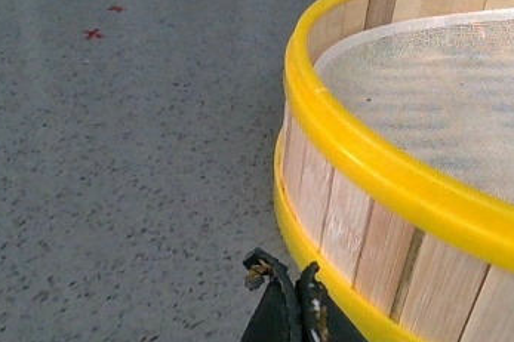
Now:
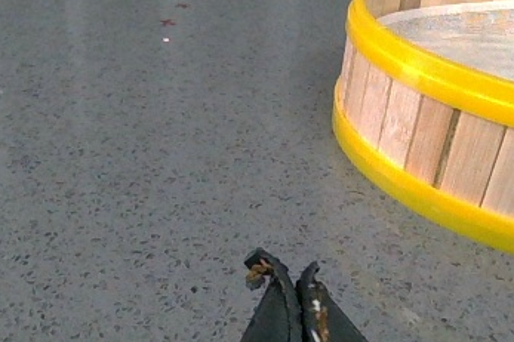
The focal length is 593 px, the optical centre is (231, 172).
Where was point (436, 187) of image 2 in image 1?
[393, 319]
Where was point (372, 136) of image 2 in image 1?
[313, 232]
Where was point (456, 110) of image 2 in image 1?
[419, 229]
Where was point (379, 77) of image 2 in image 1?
[319, 159]
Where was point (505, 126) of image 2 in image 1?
[488, 263]
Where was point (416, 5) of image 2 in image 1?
[387, 20]
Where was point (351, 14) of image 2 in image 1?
[289, 59]
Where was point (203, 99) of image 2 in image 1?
[114, 153]
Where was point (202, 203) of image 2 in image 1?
[75, 337]
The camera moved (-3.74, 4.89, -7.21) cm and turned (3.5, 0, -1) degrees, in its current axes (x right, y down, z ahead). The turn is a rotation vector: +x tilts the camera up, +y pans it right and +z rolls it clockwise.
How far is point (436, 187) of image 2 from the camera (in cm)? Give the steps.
In image 1: (393, 319)
Lens distortion: small
Corrected for the turn = (393, 319) rotated by (-3.5, 0, 1) degrees = (393, 361)
Disparity in y = 361 - 187 = 174 px
Pixels from centre = 361 - 172 = 189 px
Depth = (focal length × move down - pixels from centre × move ahead) / disparity = (593 × 4.89 - 189 × (-7.21)) / 174 = (2899.77 - (-1362.69)) / 174 = 4262.46 / 174 = 24.5 cm
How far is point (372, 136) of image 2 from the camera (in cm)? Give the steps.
In image 1: (313, 232)
Lens distortion: small
Corrected for the turn = (313, 232) rotated by (-3.5, 0, 1) degrees = (312, 270)
Disparity in y = 270 - 136 = 134 px
Pixels from centre = 270 - 172 = 98 px
Depth = (focal length × move down - pixels from centre × move ahead) / disparity = (593 × 4.89 - 98 × (-7.21)) / 134 = (2899.77 - (-706.58)) / 134 = 3606.35 / 134 = 26.9 cm
